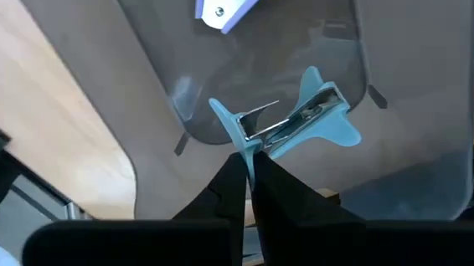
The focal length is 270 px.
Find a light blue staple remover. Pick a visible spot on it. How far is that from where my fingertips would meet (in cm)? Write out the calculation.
Where the fingertips would meet: pixel (245, 164), depth ≈ 10.9 cm
Light blue staple remover: pixel (291, 122), depth ≈ 11.2 cm
Forward = object depth - fingertip depth = 11.2 - 10.9 = 0.3 cm
Right of the fingertips ≈ 1.9 cm
Down from the fingertips ≈ -1.7 cm
Distance = √(forward² + right² + down²) = √(0.3² + 1.9² + (-1.7)²) = 2.6 cm
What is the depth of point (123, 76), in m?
0.185
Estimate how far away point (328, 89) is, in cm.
10.7
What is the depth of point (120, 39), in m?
0.171
